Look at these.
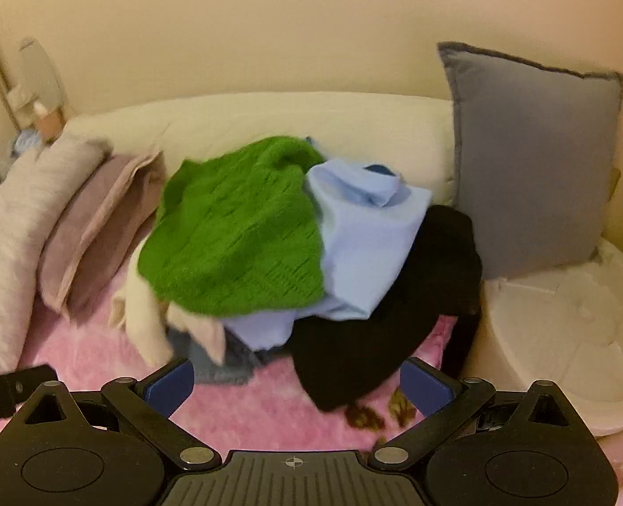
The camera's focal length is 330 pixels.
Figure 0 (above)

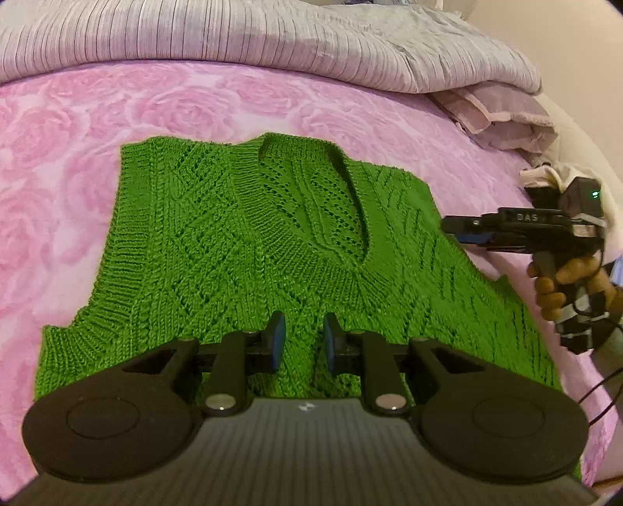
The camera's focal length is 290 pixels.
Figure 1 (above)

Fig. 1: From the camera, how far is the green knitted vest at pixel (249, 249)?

about 0.191 metres

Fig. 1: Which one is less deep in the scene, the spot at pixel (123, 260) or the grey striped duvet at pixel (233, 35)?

the spot at pixel (123, 260)

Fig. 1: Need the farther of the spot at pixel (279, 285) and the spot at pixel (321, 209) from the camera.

the spot at pixel (321, 209)

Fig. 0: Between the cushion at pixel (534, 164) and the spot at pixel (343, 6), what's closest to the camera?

the cushion at pixel (534, 164)

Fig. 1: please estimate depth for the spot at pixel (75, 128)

about 0.221 metres

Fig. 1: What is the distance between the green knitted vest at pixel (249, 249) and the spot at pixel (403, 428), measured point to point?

about 0.157 metres

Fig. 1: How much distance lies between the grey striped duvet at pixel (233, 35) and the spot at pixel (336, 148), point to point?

about 0.294 metres

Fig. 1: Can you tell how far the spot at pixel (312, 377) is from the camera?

about 0.149 metres

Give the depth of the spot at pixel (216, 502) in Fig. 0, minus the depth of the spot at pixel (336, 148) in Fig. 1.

-0.258 metres

